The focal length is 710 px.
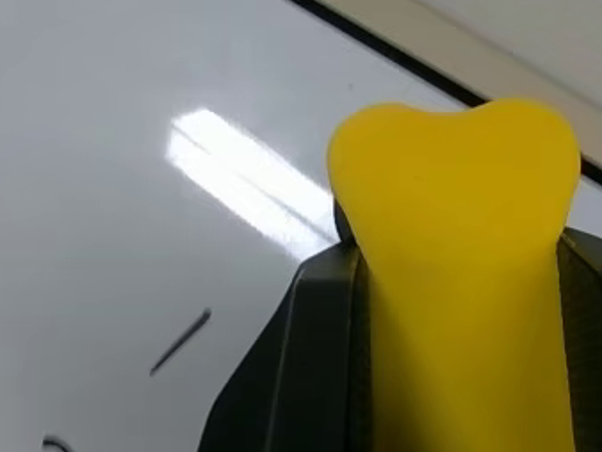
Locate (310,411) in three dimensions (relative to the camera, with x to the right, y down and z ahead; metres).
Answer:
(0.001, 0.017, 0.065)

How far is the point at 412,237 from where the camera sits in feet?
0.307

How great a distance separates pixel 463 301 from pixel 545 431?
0.063ft

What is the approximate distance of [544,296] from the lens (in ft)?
0.296

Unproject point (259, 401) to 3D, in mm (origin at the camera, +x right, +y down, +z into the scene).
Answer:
(-4, 17, 68)

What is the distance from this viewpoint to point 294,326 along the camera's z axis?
74mm

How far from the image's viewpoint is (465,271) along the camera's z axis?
91 millimetres

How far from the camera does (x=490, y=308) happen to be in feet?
0.294

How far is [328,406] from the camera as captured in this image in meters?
0.065

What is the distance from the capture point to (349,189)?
98 mm

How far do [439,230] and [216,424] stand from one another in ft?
0.135

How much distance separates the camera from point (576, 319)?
0.273 feet

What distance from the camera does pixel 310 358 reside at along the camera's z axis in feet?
0.228

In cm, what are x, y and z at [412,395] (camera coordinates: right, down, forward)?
(1.4, 2.1, 8.8)

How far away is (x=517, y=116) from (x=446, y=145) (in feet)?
0.042
